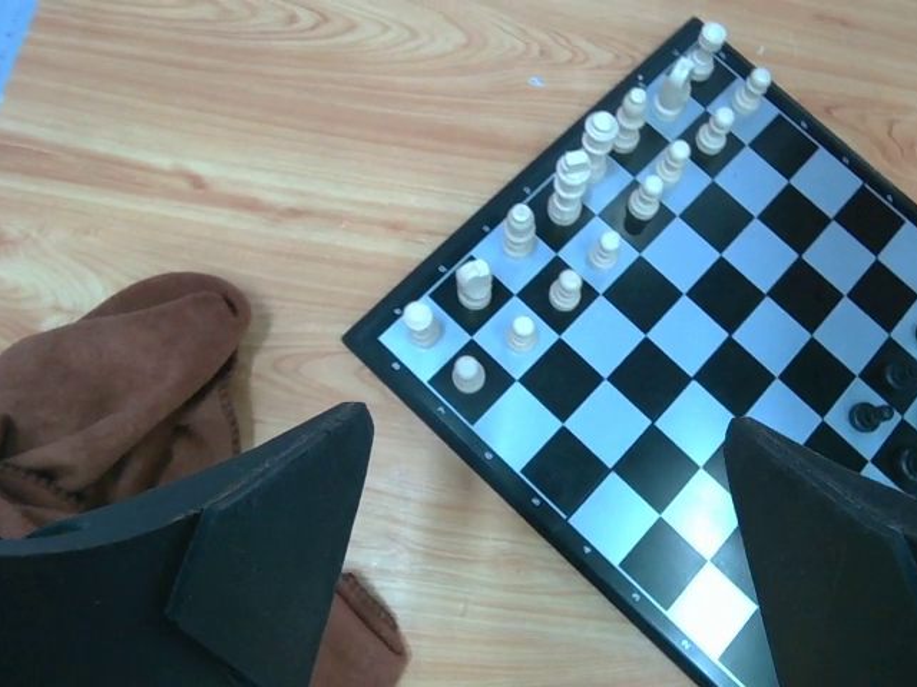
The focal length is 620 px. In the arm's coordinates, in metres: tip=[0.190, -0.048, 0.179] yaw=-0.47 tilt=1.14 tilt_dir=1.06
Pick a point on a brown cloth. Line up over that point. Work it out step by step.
Brown cloth: at (92, 415)
Where the gripper would land: (518, 471)
Error right in the picture ~ -0.190 m
Error up in the picture ~ 0.017 m
Picture right, in the arm's axes = (cos(yaw), sin(yaw)) = (cos(-0.47), sin(-0.47)) = (0.892, -0.453)
Picture up, in the arm's axes = (-sin(yaw), cos(yaw)) = (0.453, 0.892)
Move = error right * picture right + error up * picture up = -0.190 * (0.892, -0.453) + 0.017 * (0.453, 0.892) = (-0.162, 0.101) m
Goal = tip + move = (0.190, -0.048) + (-0.162, 0.101) = (0.028, 0.053) m
Length of the move = sqrt((-0.162)**2 + 0.101**2) = 0.191 m
Lined up before the move (within 0.02 m)? 0.191 >= 0.02, so no
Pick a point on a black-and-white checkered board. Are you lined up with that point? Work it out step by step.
Black-and-white checkered board: at (767, 294)
Where the gripper would land: (518, 471)
Error right in the picture ~ 0.130 m
Error up in the picture ~ 0.096 m
Picture right, in the arm's axes = (cos(yaw), sin(yaw)) = (cos(-0.47), sin(-0.47)) = (0.892, -0.453)
Picture up, in the arm's axes = (-sin(yaw), cos(yaw)) = (0.453, 0.892)
Move = error right * picture right + error up * picture up = 0.130 * (0.892, -0.453) + 0.096 * (0.453, 0.892) = (0.159, 0.027) m
Goal = tip + move = (0.190, -0.048) + (0.159, 0.027) = (0.349, -0.021) m
Length of the move = sqrt(0.159**2 + 0.027**2) = 0.161 m
Lined up (within 0.02 m)? 0.161 >= 0.02, so no
